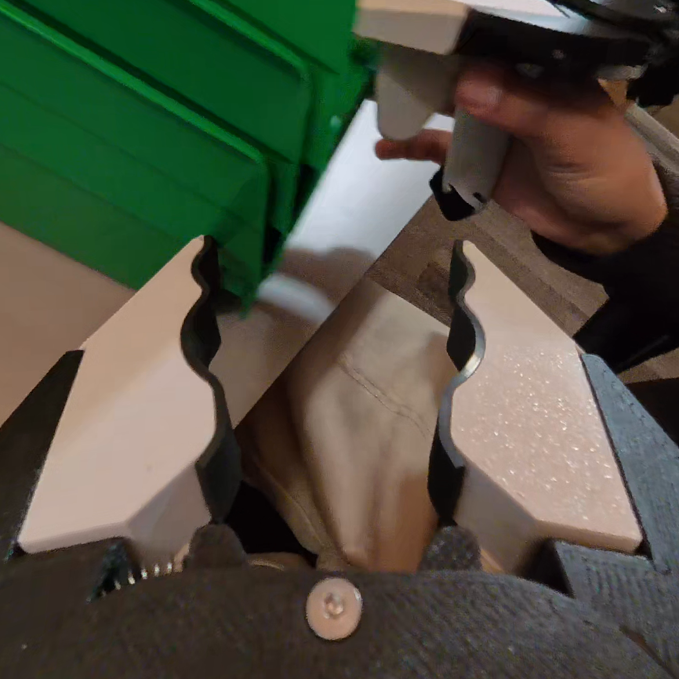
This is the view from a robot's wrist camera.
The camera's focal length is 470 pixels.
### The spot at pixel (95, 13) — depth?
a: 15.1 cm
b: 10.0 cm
b

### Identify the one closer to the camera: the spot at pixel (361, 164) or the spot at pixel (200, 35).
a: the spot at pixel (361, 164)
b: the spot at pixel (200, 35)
b

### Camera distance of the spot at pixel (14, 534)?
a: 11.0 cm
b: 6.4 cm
b

